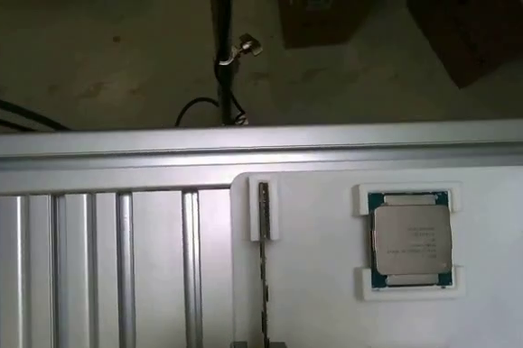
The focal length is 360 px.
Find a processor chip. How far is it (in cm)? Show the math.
Location: (411, 238)
Edge pixels: (410, 193), (412, 285)
Apparent size = sqrt((412 - 410)**2 + (285 - 193)**2) = 92 px
Physical size ~ 5.0 cm
Depth = focal length * physical size / apparent size = 360 * 5.0 / 92 = 19.6 cm
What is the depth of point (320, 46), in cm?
110.2
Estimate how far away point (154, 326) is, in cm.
21.2
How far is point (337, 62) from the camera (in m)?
1.098
